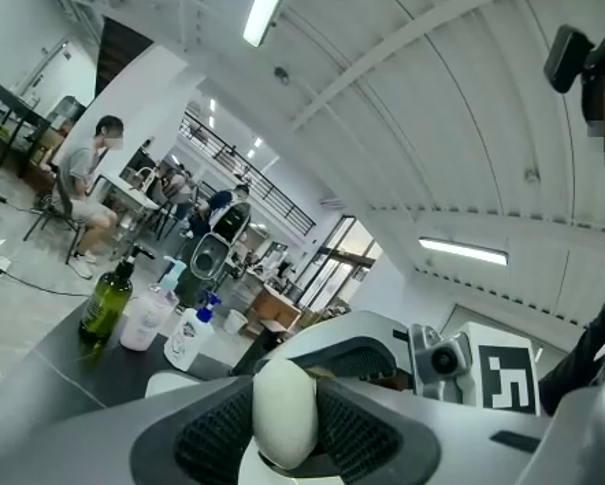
Now determine: the spot at pixel (377, 203) or the spot at pixel (123, 221), which is farther from the camera?

the spot at pixel (377, 203)

How far is the spot at pixel (348, 367) from the spot at pixel (259, 110)? A rough figure will do.

3.3 m

The spot at pixel (385, 191) or the spot at pixel (195, 315): which one is nearer the camera?

the spot at pixel (195, 315)

From where this photo was taken, how far away is the spot at pixel (316, 108)? A rough figure will do.

2.2 m

Work out how far the spot at pixel (259, 110) is from the camera's viewpoint. A rough figure will do.

2.7 m

Quick check: how far is the spot at pixel (123, 221) from the spot at pixel (385, 191)? A rough figure will do.

3.6 m

From the camera's point of view, is the spot at pixel (348, 367) more than 0.08 m away? True or false?

true

